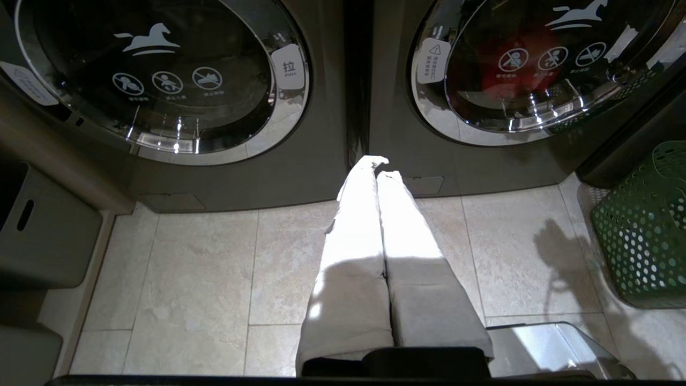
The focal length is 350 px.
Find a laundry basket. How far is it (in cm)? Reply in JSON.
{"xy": [639, 215], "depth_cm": 89.3}
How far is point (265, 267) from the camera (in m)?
1.097
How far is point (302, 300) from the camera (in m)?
1.033
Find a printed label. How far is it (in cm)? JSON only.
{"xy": [434, 51], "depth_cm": 64.2}
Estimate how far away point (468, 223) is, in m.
1.135
